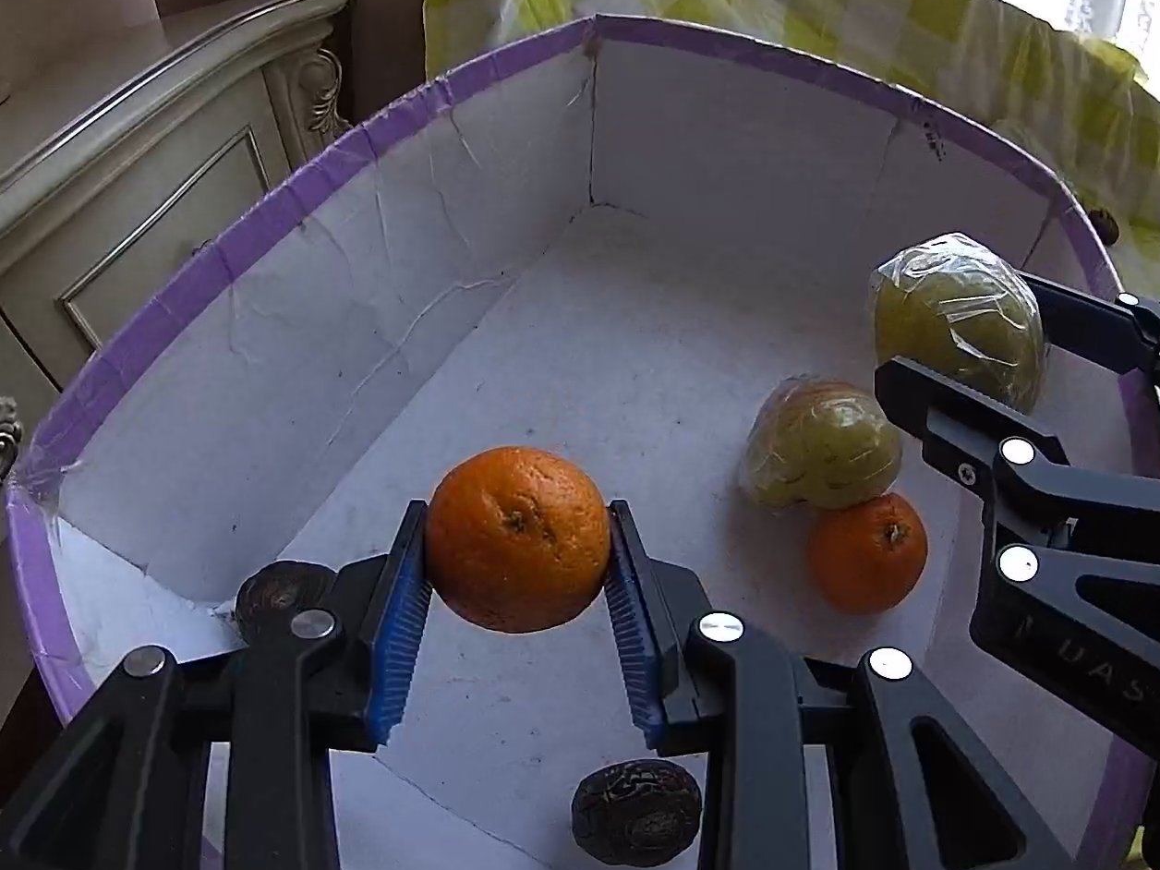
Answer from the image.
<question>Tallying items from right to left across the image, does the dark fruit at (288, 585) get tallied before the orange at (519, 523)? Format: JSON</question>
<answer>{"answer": "no"}</answer>
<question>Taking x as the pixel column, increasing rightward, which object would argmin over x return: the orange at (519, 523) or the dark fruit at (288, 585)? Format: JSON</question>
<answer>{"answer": "the dark fruit"}</answer>
